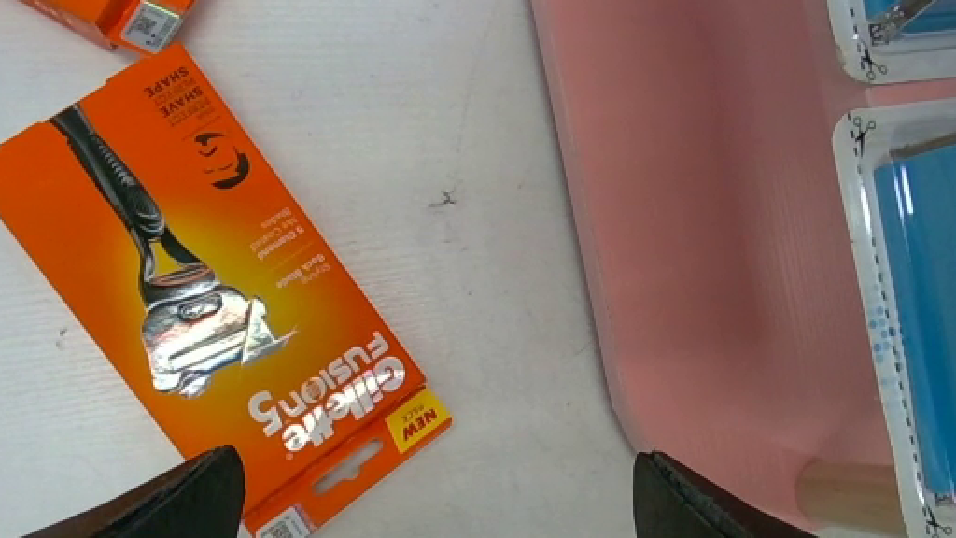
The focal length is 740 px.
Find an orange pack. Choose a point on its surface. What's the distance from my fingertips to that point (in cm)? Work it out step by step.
Where the fingertips would meet: pixel (439, 463), depth ≈ 14.9 cm
Orange pack: pixel (146, 206), depth ≈ 29.7 cm
Ahead = object depth − fingertip depth = 29.7 − 14.9 = 14.8 cm
Right of the fingertips ≈ -12.4 cm
Down from the fingertips ≈ -8.7 cm
Straight-line distance = √(ahead² + right² + down²) = √(14.8² + (-12.4)² + (-8.7)²) = 21.2 cm
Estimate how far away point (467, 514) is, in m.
0.342
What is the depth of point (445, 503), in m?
0.340
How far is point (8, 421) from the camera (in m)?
0.303
